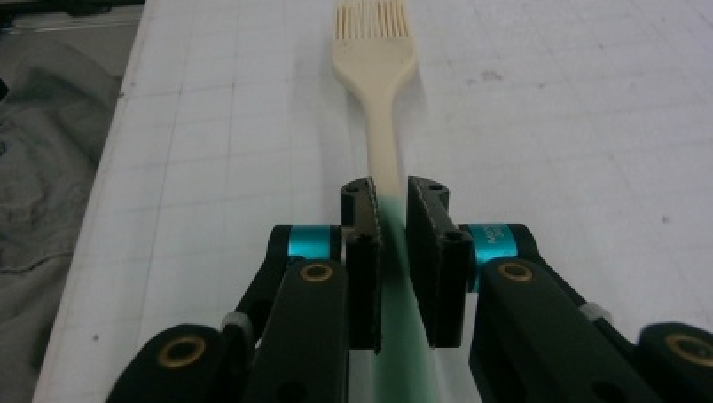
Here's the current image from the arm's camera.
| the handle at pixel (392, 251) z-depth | 9.8 centimetres. |
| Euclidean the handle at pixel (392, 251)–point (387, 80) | 7.9 centimetres. |
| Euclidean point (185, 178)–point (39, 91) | 23.7 centimetres. |
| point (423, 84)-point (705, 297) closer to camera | Point (705, 297). |
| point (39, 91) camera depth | 28.5 centimetres. |
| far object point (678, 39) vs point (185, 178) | Point (678, 39). |
